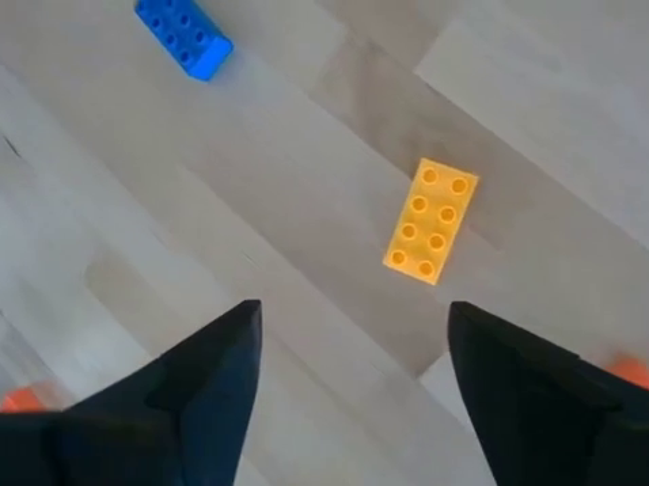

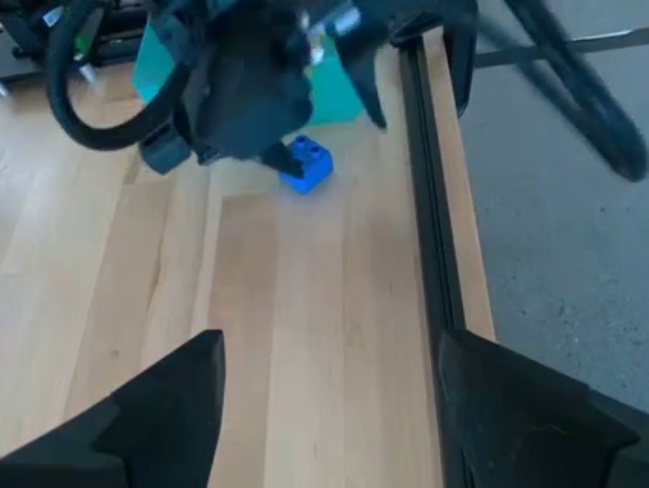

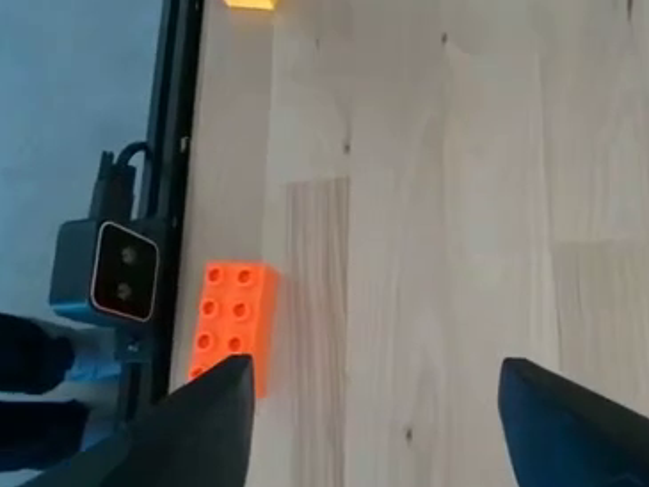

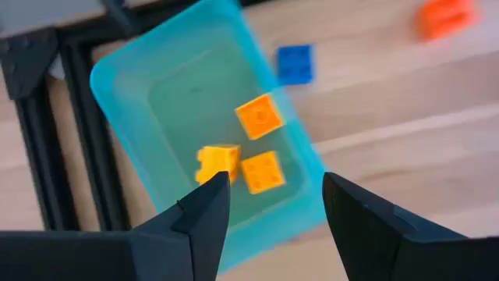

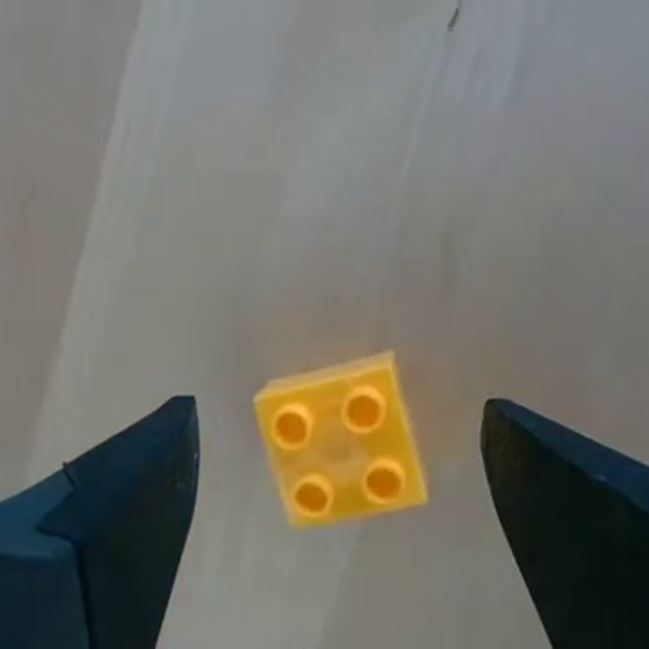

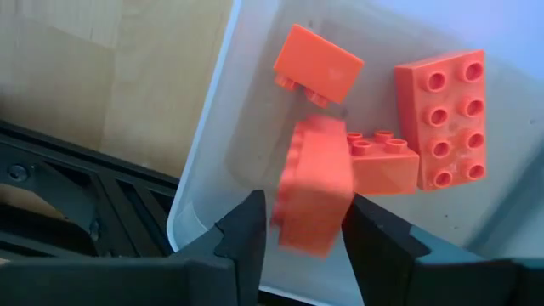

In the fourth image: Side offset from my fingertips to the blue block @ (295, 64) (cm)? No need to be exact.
3 cm right, roughly.

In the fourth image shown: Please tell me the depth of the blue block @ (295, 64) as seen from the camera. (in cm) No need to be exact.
Roughly 22 cm from the viewpoint.

